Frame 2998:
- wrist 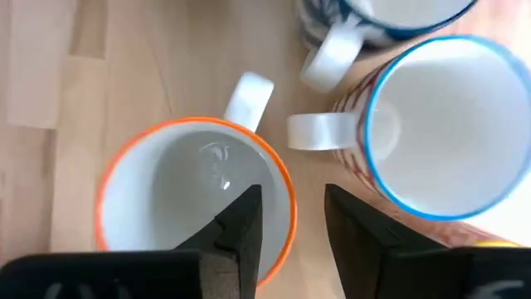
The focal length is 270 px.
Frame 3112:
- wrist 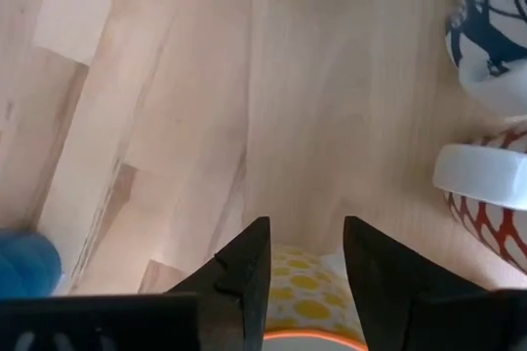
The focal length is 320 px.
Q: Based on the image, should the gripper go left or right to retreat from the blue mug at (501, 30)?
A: left
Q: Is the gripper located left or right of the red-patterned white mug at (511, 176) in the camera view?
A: left
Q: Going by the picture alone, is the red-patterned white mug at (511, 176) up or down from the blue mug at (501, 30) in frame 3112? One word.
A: down
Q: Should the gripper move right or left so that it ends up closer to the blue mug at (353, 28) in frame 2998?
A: right
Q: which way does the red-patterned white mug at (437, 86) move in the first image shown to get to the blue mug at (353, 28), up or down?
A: up
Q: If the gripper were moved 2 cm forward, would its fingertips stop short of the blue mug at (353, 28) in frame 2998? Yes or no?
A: yes
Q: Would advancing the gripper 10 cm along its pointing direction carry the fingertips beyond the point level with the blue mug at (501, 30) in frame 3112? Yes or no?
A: yes
